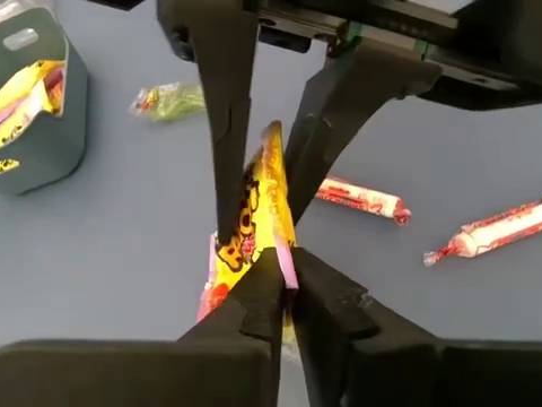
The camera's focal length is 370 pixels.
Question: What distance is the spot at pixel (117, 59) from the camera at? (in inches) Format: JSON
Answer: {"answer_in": 13.3}

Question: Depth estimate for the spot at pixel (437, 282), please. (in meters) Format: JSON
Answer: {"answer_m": 0.186}

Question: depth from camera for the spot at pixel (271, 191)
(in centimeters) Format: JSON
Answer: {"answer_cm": 11.5}

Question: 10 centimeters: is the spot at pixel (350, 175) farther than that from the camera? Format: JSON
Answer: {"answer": true}

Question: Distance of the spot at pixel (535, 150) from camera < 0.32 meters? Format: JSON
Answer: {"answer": true}

